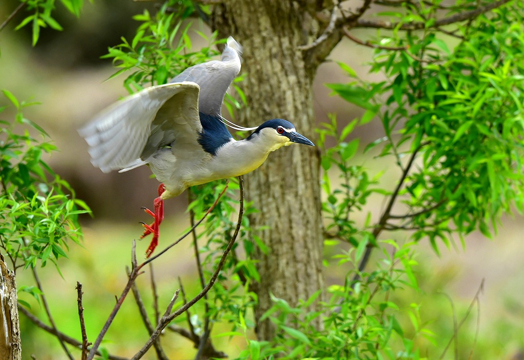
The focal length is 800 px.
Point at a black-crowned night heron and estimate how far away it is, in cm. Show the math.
Pixel: (182, 133)
Opposite edges: (90, 152), (291, 124)
Span in the image = sqrt((291 - 90)^2 + (152 - 124)^2) = 203 px
Actual span ≈ 55.0 cm
Depth = focal length * actual span / span in the image = 800 * 55.0 / 203 = 216.7 cm
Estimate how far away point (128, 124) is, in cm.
206.1
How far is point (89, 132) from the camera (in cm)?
201.8
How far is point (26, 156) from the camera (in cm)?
308.4
